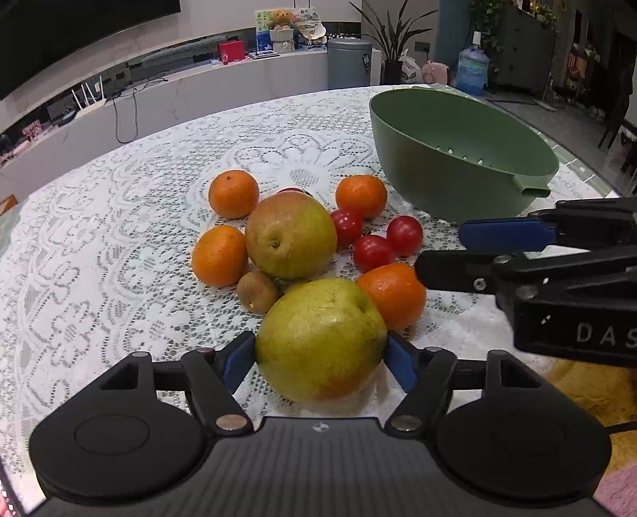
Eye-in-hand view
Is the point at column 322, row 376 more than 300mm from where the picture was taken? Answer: No.
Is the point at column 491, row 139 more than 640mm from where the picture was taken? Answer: No.
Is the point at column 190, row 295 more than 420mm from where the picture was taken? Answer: No.
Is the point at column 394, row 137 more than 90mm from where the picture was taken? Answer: Yes.
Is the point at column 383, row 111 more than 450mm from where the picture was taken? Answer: No.
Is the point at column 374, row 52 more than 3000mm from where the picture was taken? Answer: No.
